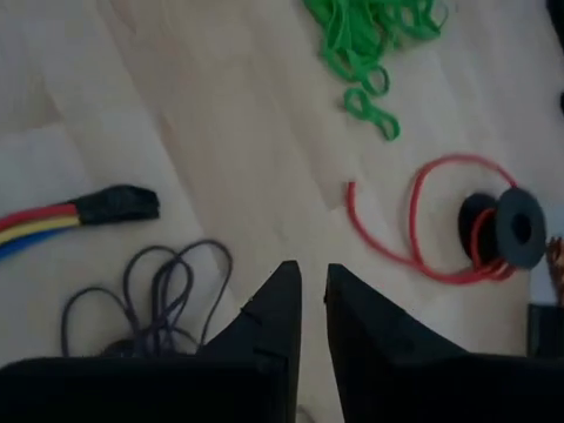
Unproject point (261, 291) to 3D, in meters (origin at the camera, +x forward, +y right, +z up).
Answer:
(0.083, -0.004, -0.017)

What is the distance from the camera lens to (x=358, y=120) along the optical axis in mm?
286

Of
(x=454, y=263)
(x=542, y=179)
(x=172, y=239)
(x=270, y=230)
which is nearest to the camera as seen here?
(x=172, y=239)

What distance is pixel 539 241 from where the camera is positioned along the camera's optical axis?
12.39 inches

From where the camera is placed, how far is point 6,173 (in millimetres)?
180

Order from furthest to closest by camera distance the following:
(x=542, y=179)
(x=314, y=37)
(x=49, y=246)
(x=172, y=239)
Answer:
1. (x=542, y=179)
2. (x=314, y=37)
3. (x=172, y=239)
4. (x=49, y=246)

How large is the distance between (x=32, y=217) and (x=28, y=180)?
2.5cm

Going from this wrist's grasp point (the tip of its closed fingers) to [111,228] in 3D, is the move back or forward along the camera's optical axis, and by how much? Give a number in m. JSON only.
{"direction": "forward", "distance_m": 0.089}

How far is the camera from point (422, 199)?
30.7 cm

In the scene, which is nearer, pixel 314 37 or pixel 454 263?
pixel 314 37

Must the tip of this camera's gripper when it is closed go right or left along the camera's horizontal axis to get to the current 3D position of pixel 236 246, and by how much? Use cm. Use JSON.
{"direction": "left", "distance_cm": 3.5}

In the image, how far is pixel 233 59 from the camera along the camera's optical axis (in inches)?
9.58

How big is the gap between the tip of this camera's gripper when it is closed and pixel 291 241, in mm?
138

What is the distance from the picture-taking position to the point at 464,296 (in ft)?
1.04

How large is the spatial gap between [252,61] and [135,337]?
0.591 ft

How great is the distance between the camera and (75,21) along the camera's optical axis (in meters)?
0.20

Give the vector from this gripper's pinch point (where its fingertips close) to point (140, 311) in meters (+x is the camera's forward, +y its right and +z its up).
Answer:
(0.090, -0.083, -0.034)

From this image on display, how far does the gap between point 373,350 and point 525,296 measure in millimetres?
362

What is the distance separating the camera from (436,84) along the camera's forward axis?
33.1 centimetres

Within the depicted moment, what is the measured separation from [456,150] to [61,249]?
30.7 centimetres

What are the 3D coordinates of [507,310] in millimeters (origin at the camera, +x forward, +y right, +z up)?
(339, 199, -88)

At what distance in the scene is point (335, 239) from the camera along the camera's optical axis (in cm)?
26.3

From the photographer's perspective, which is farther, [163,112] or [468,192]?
[468,192]

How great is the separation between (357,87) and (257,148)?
0.10m

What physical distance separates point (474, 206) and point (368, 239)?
117mm

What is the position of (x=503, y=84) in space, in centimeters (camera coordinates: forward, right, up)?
(37.8, 21.8, 12.5)

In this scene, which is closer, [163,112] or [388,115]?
[163,112]
